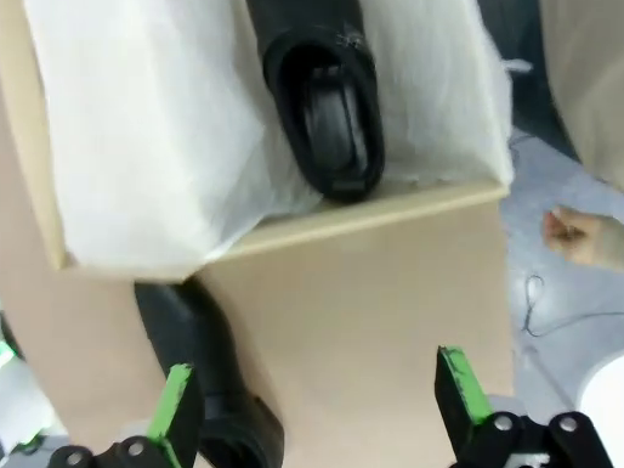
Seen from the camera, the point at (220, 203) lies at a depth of 11.6 in.
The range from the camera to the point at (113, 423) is 19.8 in.
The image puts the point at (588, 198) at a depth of 49.6 in.
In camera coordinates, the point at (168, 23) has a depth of 10.2 in.
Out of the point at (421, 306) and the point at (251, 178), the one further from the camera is the point at (421, 306).
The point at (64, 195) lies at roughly 14.9 in from the camera.
